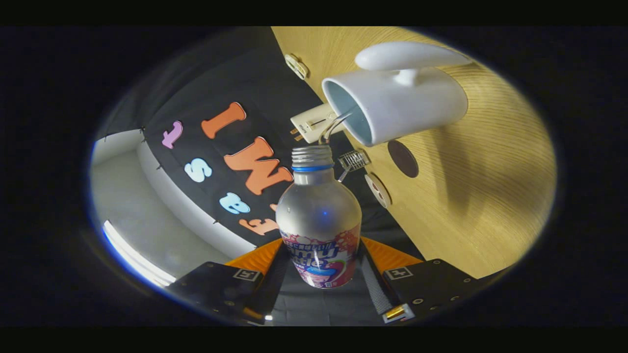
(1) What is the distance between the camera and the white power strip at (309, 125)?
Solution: around 470 mm
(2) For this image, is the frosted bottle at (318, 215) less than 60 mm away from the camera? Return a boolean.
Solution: false
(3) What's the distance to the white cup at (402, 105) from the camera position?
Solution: around 66 mm
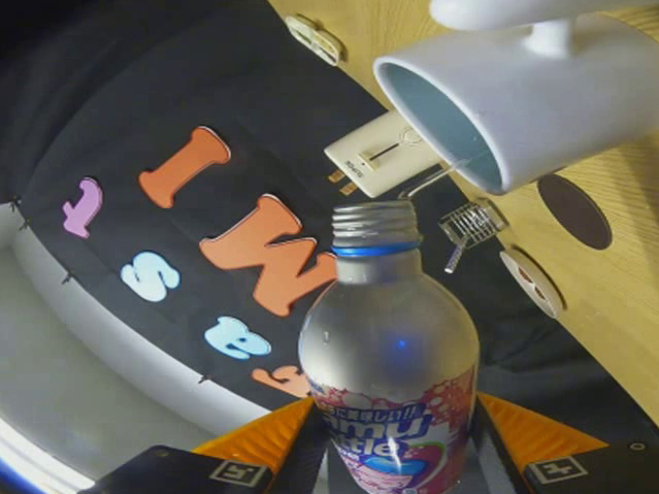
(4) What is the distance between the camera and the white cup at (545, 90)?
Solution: around 60 mm
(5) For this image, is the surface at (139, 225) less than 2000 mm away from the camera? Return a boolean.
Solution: true
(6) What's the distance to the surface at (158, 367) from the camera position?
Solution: around 1412 mm
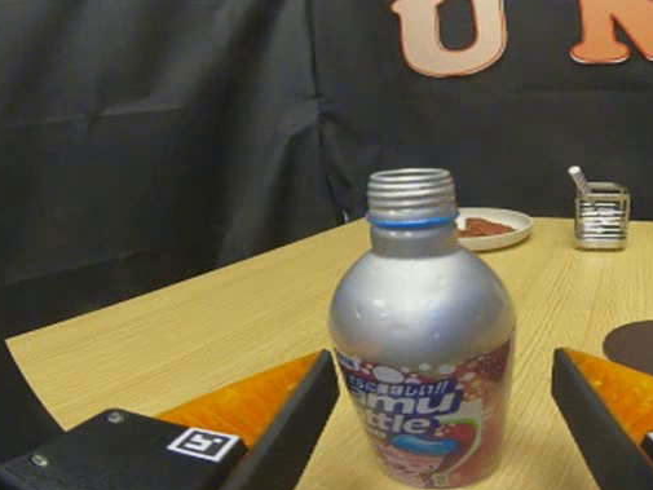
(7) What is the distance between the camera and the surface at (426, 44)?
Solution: around 925 mm
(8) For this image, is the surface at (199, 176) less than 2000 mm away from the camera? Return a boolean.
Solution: true
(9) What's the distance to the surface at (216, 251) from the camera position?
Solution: around 1166 mm
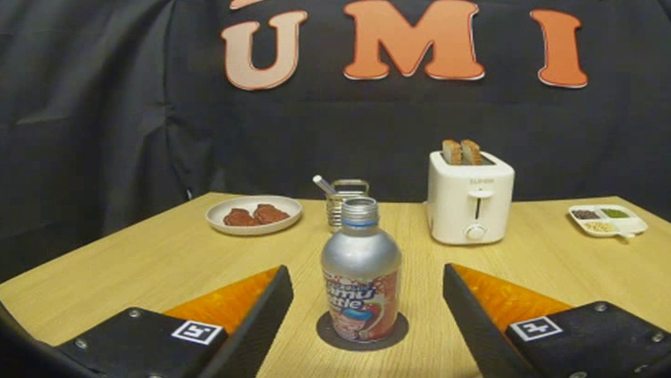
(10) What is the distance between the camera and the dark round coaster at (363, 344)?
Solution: around 280 mm
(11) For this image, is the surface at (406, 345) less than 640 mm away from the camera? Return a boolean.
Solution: true
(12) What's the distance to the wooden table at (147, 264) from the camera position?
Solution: around 454 mm
